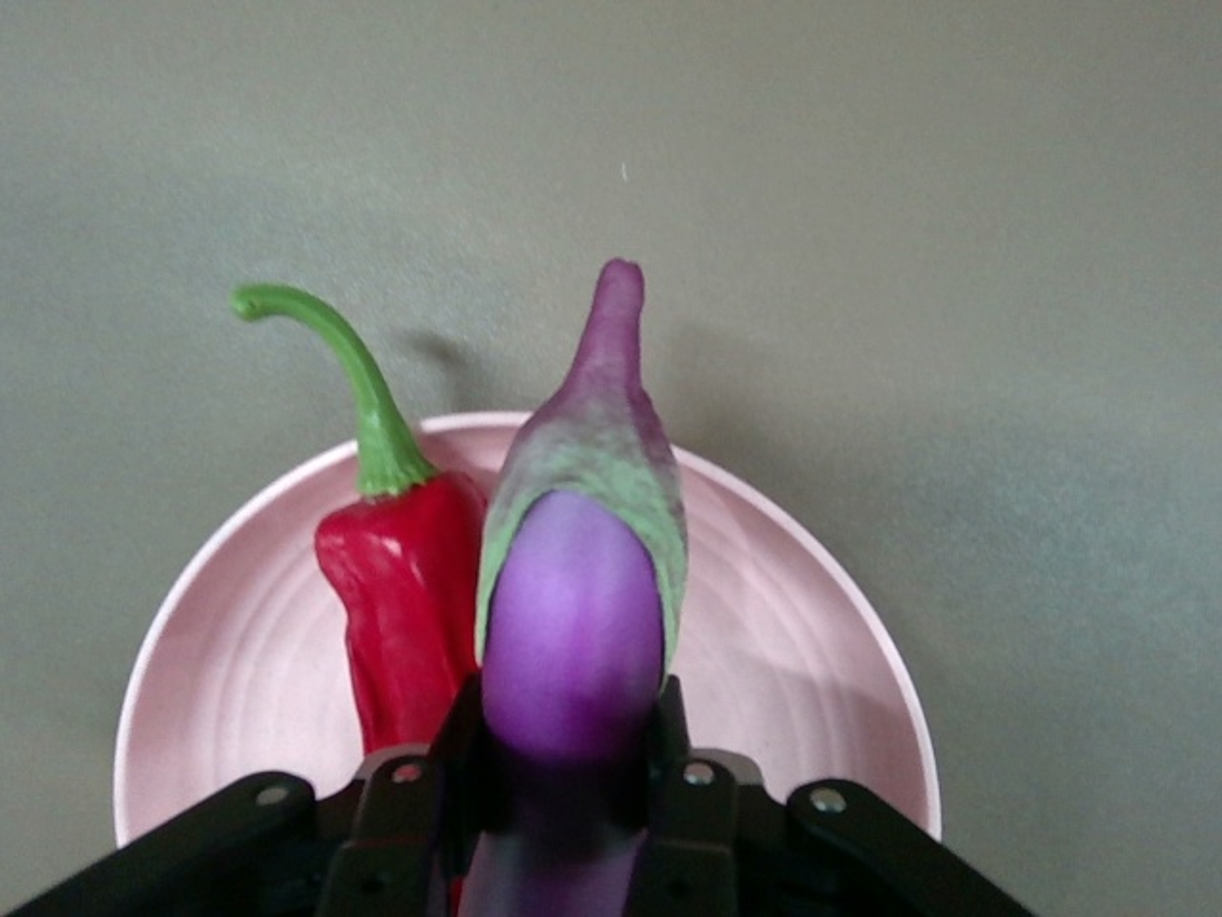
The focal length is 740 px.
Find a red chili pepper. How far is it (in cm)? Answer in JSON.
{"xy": [396, 553], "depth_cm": 15.4}
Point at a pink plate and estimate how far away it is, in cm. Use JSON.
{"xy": [791, 669], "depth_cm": 18.5}
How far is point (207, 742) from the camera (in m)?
0.193
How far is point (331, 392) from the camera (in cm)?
19.6
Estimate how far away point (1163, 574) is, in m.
0.188
